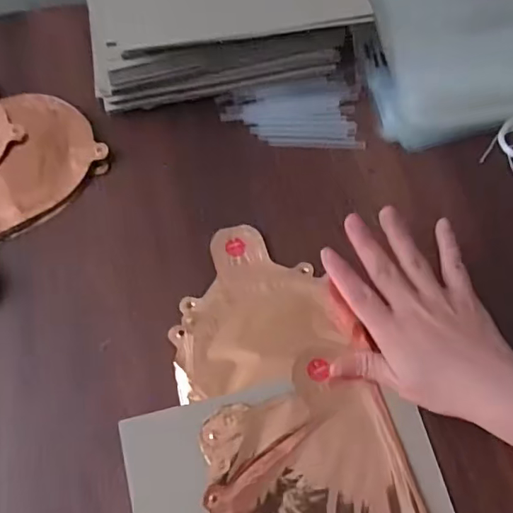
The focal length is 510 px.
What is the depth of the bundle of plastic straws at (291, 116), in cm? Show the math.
Edges: (219, 108), (358, 99)
True size ≈ 11.6 cm
Size in the image = sqrt((358 - 219)^2 + (108 - 99)^2) = 139 px
Depth = focal length * true size / size in the image = 510 * 11.6 / 139 = 42.6 cm
